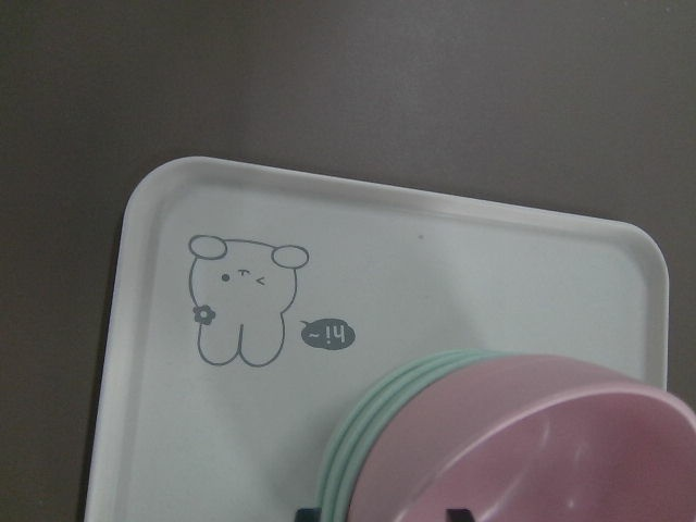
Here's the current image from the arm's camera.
Operator: Out of the surface at (x=611, y=128) and the pink bowl at pixel (x=545, y=446), which one is the farther away?
Robot: The surface at (x=611, y=128)
Operator: the camera and the surface at (x=623, y=393) less than 0.086 m apart? Reply YES or NO.
Robot: NO
Operator: I need the actual distance from the pink bowl at pixel (x=545, y=446) to the surface at (x=611, y=128), not the on-screen one. Measure in m.
Robot: Approx. 0.211 m
Operator: What is the distance between the camera and the surface at (x=137, y=203), in m?
Robot: Approx. 0.240 m
Operator: How far back from the lens is the surface at (x=662, y=65), in m?
Robot: Approx. 0.335 m
